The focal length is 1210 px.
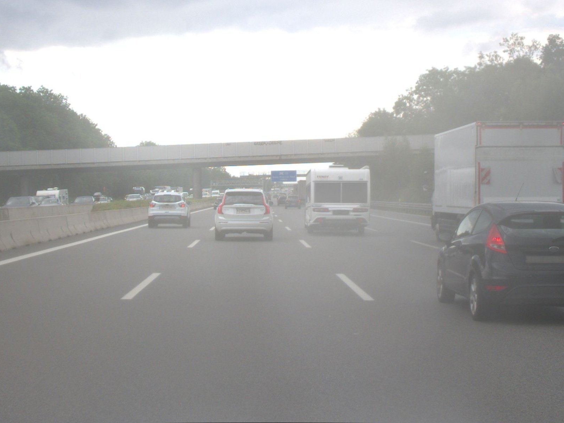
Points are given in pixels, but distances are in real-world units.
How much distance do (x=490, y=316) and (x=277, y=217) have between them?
1007 inches

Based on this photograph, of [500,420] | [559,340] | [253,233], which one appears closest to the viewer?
[500,420]

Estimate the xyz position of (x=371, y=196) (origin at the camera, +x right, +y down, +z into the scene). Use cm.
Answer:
(329, -56, 4465)

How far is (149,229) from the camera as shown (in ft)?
185

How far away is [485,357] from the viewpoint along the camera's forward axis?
39.4 ft

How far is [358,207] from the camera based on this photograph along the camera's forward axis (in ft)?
146

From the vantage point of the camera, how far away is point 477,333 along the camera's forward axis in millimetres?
13831

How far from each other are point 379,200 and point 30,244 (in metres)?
14.9

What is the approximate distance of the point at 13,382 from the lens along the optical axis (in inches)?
395

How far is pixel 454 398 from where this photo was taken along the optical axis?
31.0 feet

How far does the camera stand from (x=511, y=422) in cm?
839

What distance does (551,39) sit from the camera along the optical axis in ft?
104

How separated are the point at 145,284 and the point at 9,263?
6717mm

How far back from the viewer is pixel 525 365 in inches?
507

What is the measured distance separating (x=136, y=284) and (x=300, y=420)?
13.2m

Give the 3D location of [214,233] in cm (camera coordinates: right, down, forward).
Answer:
(-215, 68, 3845)

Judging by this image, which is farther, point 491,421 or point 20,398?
point 20,398

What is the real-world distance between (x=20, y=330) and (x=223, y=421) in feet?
19.5

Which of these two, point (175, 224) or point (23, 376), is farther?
point (175, 224)

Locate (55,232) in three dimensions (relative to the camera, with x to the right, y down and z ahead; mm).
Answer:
(-7342, 664, 39079)

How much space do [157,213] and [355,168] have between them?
38.5 ft

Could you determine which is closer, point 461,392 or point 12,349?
point 461,392

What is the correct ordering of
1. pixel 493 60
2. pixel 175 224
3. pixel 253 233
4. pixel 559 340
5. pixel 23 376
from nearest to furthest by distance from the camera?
pixel 23 376
pixel 559 340
pixel 493 60
pixel 253 233
pixel 175 224
